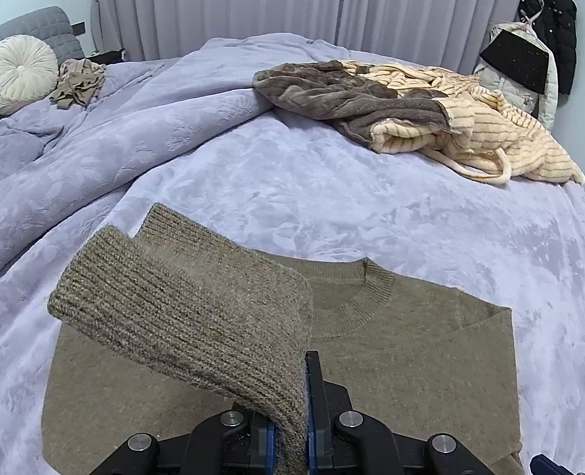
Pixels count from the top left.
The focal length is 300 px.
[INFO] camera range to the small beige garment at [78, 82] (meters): 0.721
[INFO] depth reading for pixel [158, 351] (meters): 0.065
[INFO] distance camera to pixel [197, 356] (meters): 0.069
